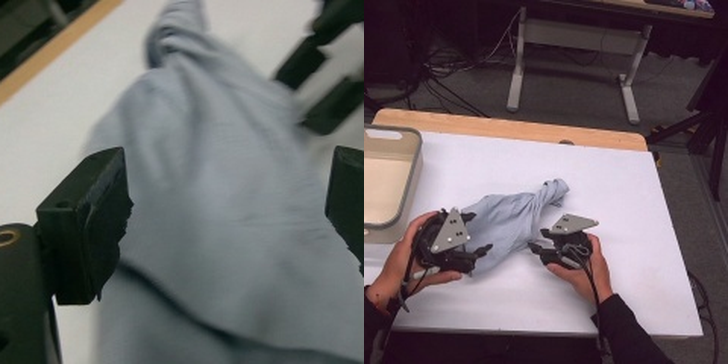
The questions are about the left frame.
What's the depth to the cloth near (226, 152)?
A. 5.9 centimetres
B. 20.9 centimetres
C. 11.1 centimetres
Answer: B
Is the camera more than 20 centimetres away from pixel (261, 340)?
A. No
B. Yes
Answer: A
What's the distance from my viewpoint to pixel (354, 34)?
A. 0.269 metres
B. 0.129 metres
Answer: A
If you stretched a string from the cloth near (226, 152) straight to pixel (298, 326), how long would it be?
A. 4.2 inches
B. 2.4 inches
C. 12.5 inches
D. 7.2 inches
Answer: A
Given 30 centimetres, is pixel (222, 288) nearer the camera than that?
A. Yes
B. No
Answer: A
